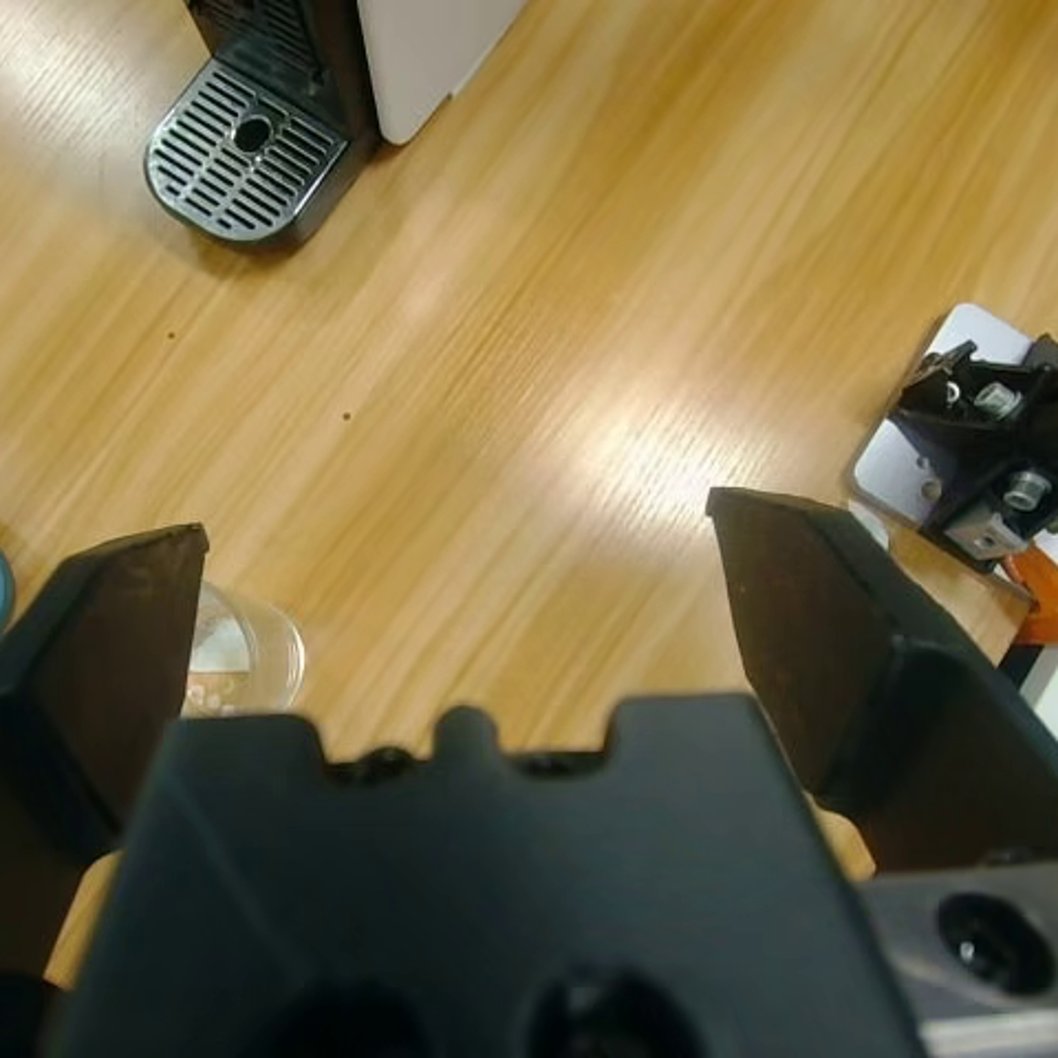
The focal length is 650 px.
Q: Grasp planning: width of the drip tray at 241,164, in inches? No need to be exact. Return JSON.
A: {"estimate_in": 3}
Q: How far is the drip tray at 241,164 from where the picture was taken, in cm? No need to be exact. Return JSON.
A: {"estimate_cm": 31}
